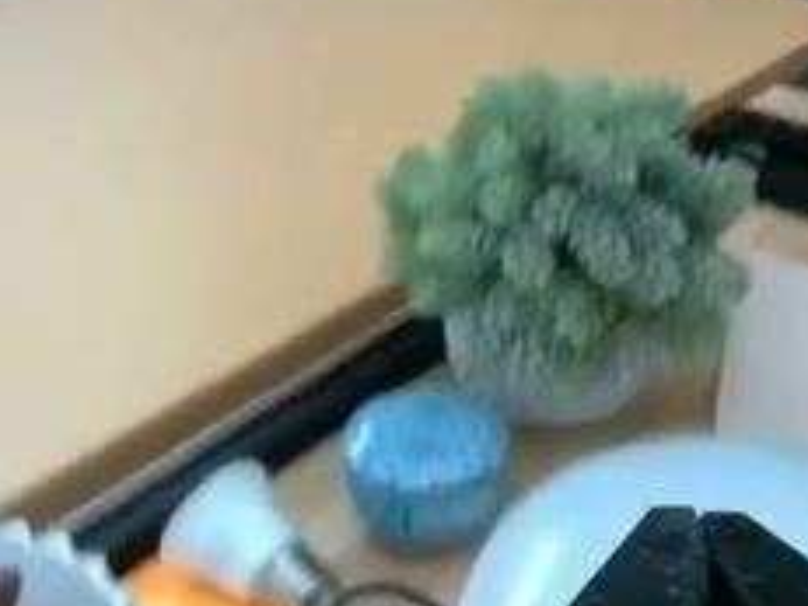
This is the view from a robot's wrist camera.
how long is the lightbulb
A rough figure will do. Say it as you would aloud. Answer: five centimetres
